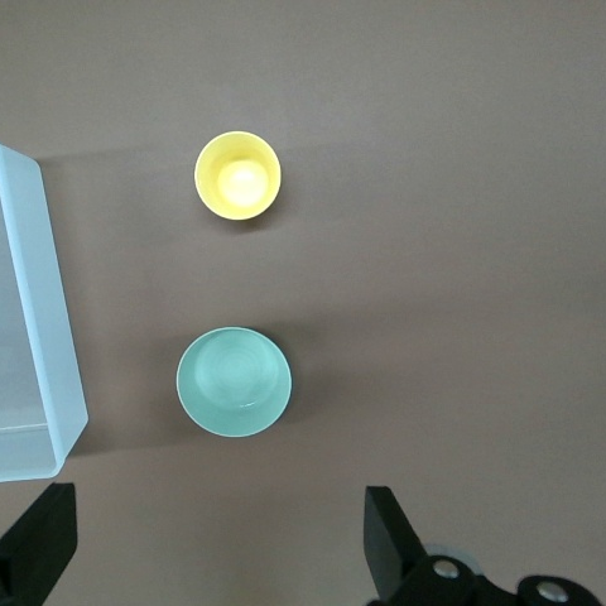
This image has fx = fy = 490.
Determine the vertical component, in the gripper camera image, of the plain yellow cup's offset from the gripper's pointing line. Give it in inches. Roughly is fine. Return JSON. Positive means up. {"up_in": 7}
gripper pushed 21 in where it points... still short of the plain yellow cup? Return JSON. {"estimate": false}
